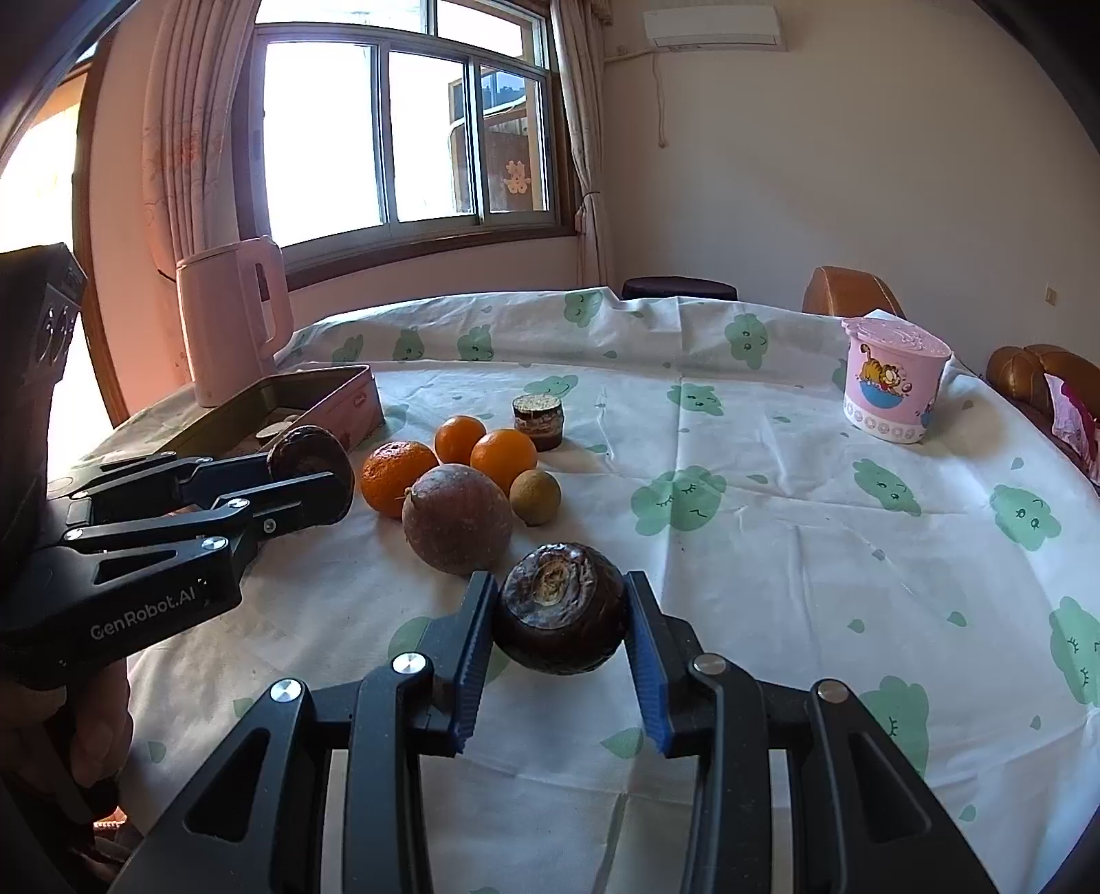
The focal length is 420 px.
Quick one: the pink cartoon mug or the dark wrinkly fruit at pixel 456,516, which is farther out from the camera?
The pink cartoon mug
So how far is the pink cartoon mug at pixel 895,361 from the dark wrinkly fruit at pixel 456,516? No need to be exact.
Roughly 32 cm
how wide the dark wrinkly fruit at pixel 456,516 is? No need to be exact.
Roughly 5 cm
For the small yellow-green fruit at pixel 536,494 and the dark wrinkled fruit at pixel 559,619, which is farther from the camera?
The small yellow-green fruit
